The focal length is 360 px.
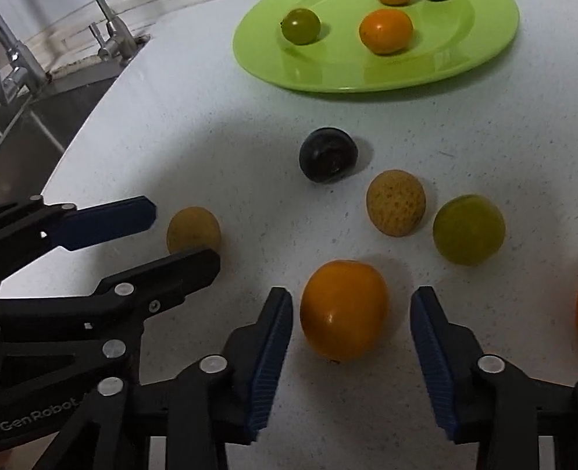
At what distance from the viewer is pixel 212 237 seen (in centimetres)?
16.4

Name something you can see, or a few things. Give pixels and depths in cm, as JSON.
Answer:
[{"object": "dark plum", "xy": [329, 153], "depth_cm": 15.9}, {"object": "tap", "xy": [116, 38], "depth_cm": 35.0}, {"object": "green plate", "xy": [486, 45], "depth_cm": 16.8}, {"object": "tan round fruit", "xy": [193, 231], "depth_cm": 16.0}, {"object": "orange", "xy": [345, 309], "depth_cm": 11.5}, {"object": "green fruit", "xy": [468, 229], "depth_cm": 11.9}]

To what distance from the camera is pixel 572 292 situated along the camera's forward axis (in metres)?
0.111

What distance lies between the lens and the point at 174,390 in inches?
2.87

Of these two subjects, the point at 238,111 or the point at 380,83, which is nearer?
the point at 380,83

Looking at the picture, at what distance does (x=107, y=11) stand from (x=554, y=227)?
0.471 meters

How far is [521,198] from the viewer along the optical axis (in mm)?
137

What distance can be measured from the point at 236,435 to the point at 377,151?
0.148m

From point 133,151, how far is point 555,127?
0.277m

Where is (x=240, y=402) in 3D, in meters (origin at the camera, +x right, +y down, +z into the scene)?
(-0.012, 0.038, 0.076)

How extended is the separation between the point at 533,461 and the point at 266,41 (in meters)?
0.277

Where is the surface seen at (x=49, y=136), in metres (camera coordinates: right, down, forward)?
(-0.453, -0.163, 0.538)

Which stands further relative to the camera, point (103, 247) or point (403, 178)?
point (103, 247)

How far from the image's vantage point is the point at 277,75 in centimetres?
20.4

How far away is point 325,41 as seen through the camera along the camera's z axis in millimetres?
232

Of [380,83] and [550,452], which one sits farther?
[380,83]

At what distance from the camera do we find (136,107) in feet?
0.909

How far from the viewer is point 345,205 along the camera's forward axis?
0.166 m
